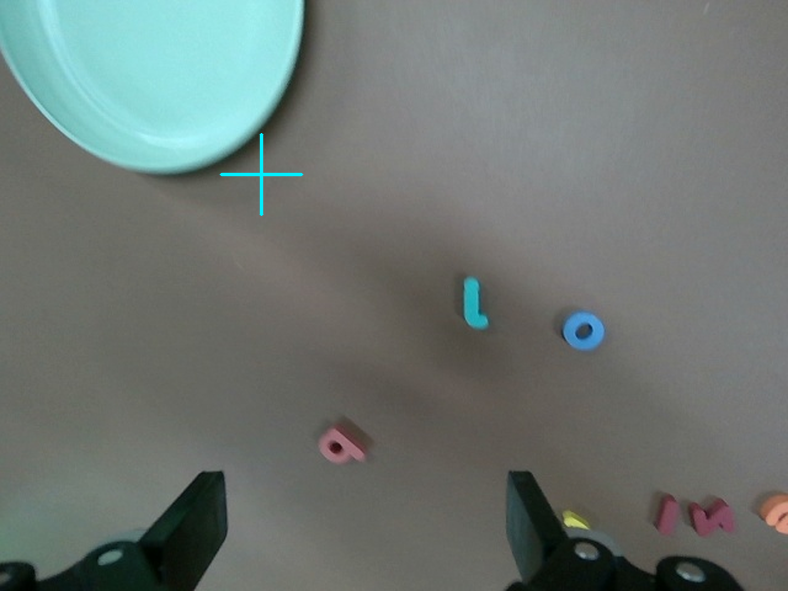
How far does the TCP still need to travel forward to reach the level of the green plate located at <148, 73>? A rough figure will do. approx. 157 millimeters
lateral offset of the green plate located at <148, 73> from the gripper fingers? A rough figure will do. left 150 millimeters
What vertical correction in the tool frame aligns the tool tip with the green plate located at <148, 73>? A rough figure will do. up 195 millimeters
